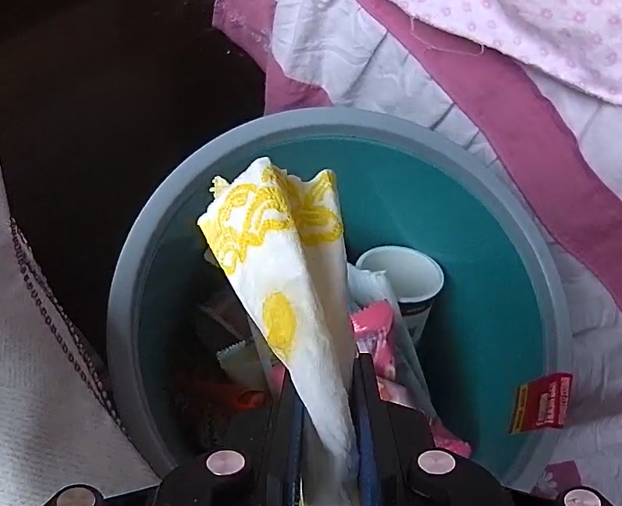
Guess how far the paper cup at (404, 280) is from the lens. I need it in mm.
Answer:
313 millimeters.
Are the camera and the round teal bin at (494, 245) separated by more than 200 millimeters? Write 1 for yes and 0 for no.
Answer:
1
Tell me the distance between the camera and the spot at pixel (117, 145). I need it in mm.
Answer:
741 millimeters.
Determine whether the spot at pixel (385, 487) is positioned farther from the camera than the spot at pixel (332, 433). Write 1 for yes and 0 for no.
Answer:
0
